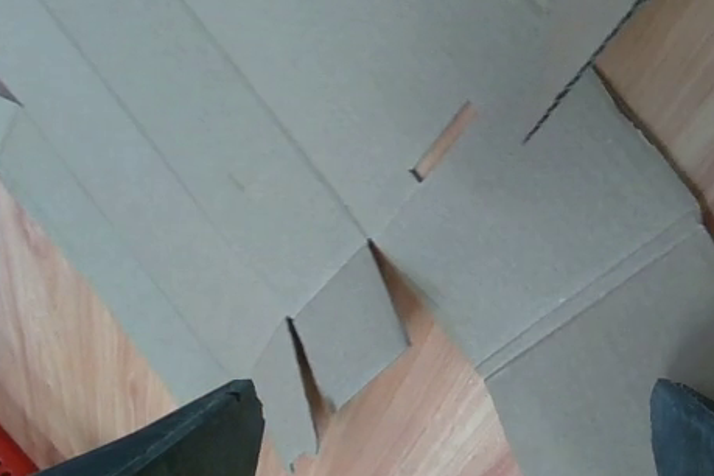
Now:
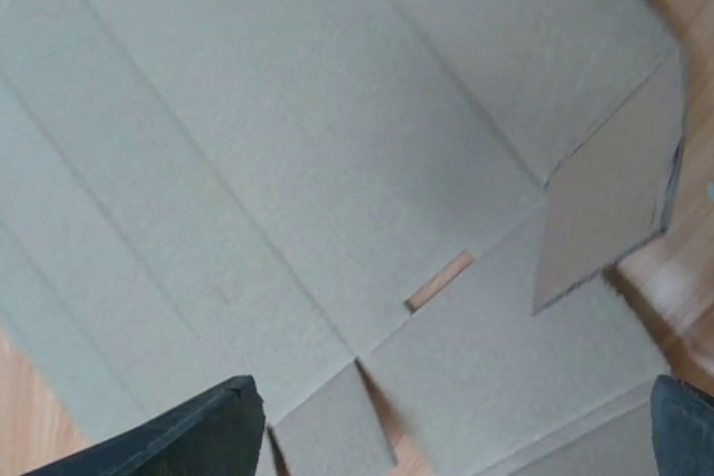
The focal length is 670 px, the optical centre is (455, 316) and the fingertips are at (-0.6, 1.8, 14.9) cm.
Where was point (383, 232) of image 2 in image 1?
[385, 92]
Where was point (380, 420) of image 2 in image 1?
[393, 301]
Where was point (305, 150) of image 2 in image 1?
[301, 8]
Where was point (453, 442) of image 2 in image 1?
[475, 316]
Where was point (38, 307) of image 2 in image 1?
[83, 219]
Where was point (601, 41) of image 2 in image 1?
out of view
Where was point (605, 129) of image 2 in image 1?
out of view
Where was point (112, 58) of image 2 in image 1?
out of view
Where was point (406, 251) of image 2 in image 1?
[409, 111]
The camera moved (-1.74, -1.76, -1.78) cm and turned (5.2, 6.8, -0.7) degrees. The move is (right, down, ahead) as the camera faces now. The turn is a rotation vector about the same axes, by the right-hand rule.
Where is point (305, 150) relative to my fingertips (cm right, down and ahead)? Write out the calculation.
In image 1: (301, 8)
Lens distortion: small
Without the rotation = (301, 8) rotated by (-5.2, -6.8, 0.7) degrees = (225, 68)
Parallax in y = 68 − 150 = -82 px
Pixels from centre = 68 − 316 = -248 px
Depth = (focal length × move down − pixels from centre × move ahead) / parallax = (670 × (-1.76) − (-248) × (-1.78)) / (-82) = (-1179.2 − 441.44) / (-82) = -1620.64 / (-82) = 19.8 cm
Right of the camera = (x − centre x) × depth / focal length = (305 − 455) × 19.8 / 670 = -4.4 cm
Down from the camera = (y − centre y) × depth / focal length = (150 − 316) × 19.8 / 670 = -4.9 cm
Offset = (right, down, depth) − fingertips = (-4.4, -4.9, 19.8) − (-0.6, 1.8, 14.9) = (-3.8, -6.7, 4.9) cm
Between the fingers? no
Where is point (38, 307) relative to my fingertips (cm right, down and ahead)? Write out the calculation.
In image 1: (83, 219)
Lens distortion: small
Without the rotation = (83, 219) rotated by (-5.2, -6.8, 0.7) degrees = (-24, 270)
Parallax in x = -24 − 38 = -62 px
Pixels from centre = -24 − 455 = -479 px
Depth = (focal length × move right − pixels from centre × move ahead) / parallax = (670 × (-1.74) − (-479) × (-1.78)) / (-62) = (-1165.8 − 852.62) / (-62) = -2018.42 / (-62) = 32.6 cm
Right of the camera ≈ -20.5 cm
Down from the camera ≈ -0.5 cm
Offset = (right, down, depth) − fingertips = (-20.5, -0.5, 32.6) − (-0.6, 1.8, 14.9) = (-19.9, -2.3, 17.7) cm
Between the fingers? no
